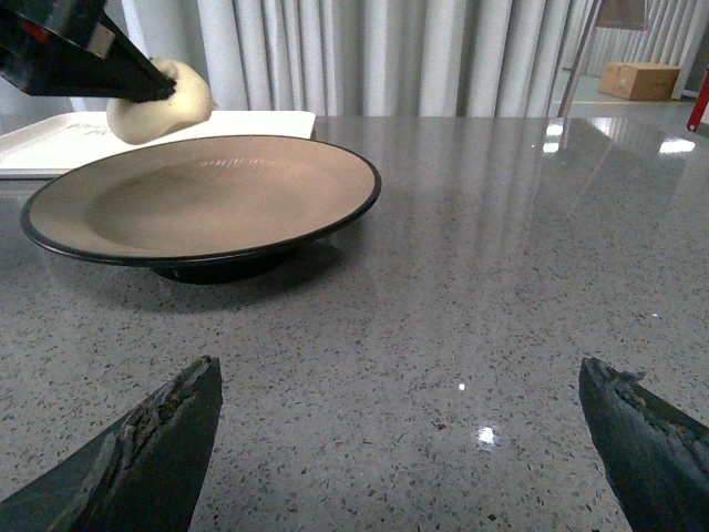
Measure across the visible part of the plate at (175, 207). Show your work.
Physical span ≈ 20.3 cm
Opposite edges: (21, 224), (377, 197)
Apparent span = √((377 - 21)² + (224 - 197)²) = 357 px
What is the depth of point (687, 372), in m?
0.21
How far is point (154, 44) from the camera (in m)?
0.65
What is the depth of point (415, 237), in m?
0.34
